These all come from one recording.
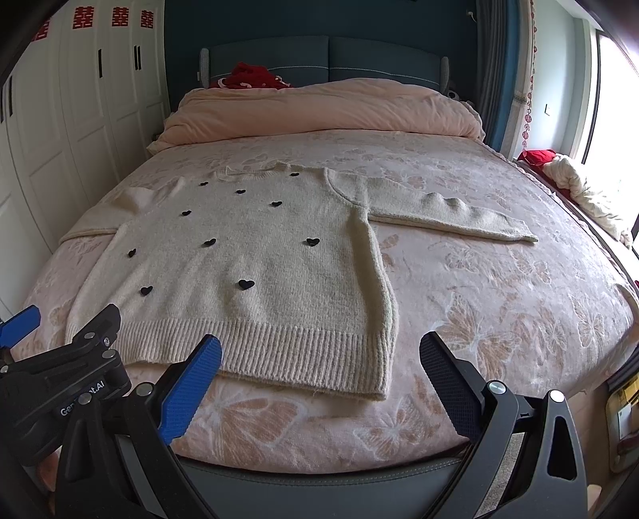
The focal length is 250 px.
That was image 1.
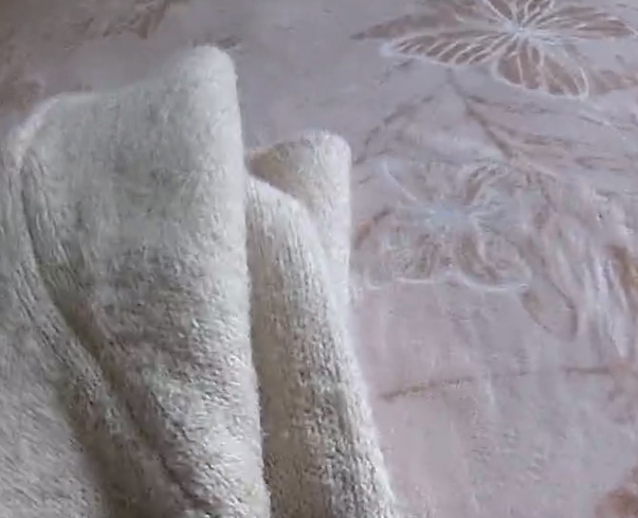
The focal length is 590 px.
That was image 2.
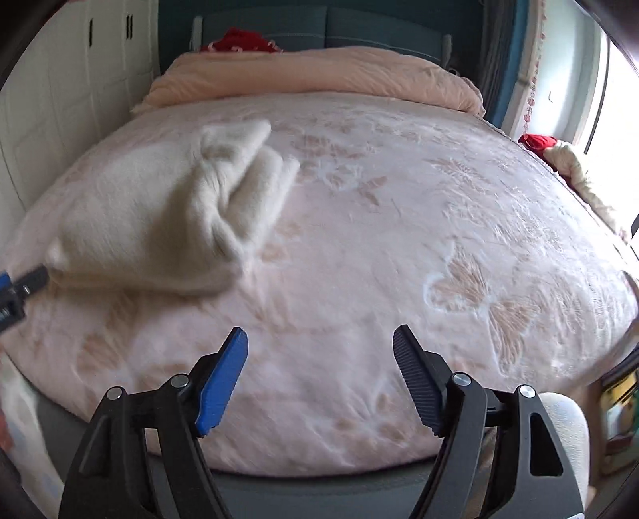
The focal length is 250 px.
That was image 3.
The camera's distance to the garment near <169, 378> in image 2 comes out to twelve centimetres.
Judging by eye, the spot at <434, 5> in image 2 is thirty-one centimetres from the camera.
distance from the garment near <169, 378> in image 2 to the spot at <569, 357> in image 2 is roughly eleven centimetres
